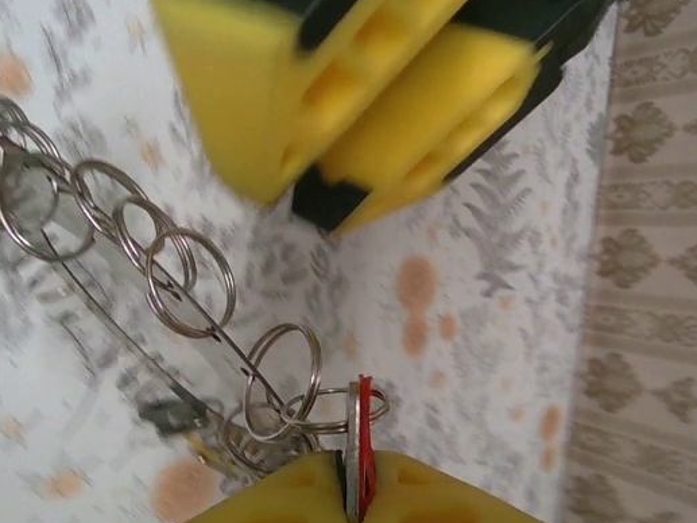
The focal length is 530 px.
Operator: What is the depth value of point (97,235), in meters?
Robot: 0.268m
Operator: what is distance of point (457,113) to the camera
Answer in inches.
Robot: 4.5in
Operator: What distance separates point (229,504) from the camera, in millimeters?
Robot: 71mm
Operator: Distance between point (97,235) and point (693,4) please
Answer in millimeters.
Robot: 632mm
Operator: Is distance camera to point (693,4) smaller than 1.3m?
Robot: Yes
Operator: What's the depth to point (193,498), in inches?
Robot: 12.1in
